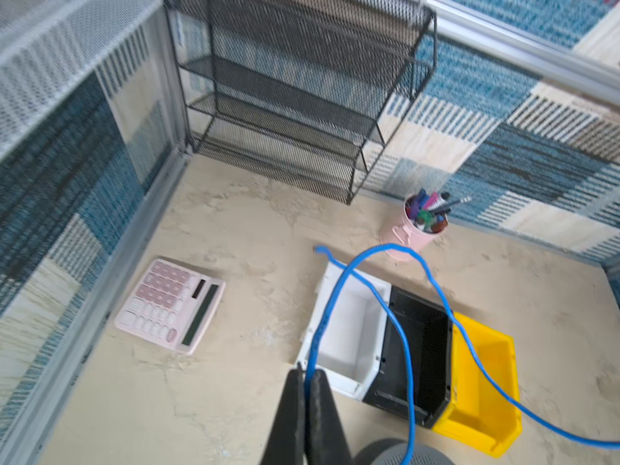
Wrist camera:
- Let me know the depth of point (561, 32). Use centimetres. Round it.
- Looks like 41 centimetres.
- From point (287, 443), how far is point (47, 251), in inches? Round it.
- Around 19 inches.
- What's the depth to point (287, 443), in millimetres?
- It's about 66 millimetres away.
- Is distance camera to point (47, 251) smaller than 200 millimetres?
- No.
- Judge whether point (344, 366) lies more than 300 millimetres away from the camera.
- Yes.
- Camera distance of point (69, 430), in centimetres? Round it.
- 40 centimetres, roughly.
